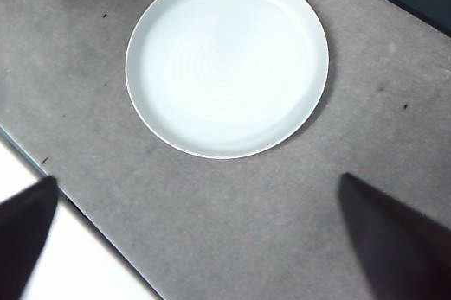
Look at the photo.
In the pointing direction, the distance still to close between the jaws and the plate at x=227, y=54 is 25.6 centimeters.
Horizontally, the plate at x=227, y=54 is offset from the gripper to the right.
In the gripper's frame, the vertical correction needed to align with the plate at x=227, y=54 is 2.8 centimeters down.
